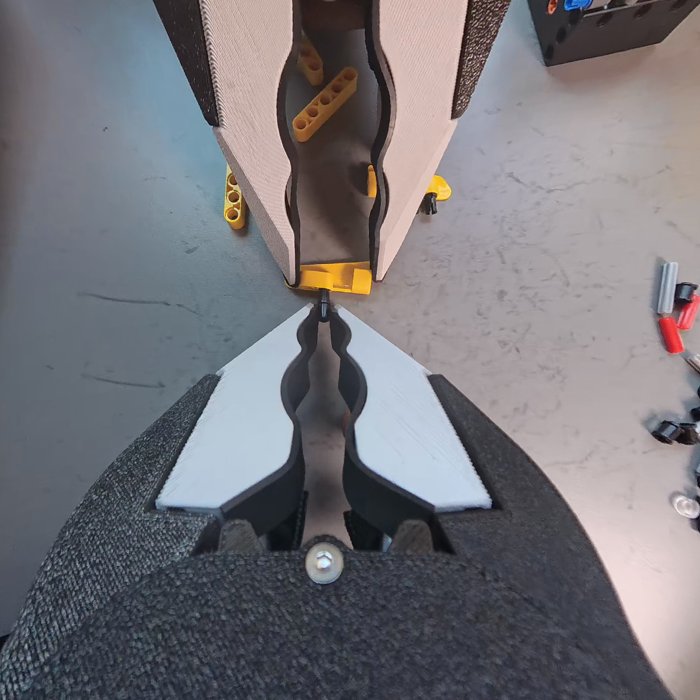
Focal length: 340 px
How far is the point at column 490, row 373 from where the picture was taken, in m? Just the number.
0.158

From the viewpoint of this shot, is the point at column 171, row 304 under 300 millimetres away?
yes

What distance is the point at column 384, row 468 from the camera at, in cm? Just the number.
7.2

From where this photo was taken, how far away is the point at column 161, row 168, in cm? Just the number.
15.3

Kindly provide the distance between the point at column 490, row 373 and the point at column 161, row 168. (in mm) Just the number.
180

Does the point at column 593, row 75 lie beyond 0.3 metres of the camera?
no

